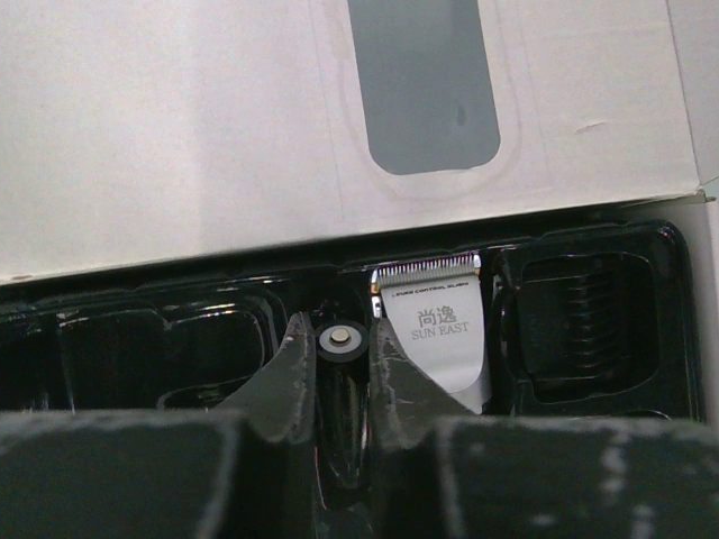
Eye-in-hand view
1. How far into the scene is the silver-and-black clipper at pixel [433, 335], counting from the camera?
0.179 m
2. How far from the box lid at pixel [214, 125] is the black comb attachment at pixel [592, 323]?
0.150 m
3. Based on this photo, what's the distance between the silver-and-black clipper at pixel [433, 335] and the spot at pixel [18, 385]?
0.145 m
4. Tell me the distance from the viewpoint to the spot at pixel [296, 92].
0.156 m
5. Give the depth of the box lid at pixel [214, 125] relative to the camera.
0.153 m
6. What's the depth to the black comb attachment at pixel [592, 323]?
0.179 m
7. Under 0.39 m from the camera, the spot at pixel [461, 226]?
Yes
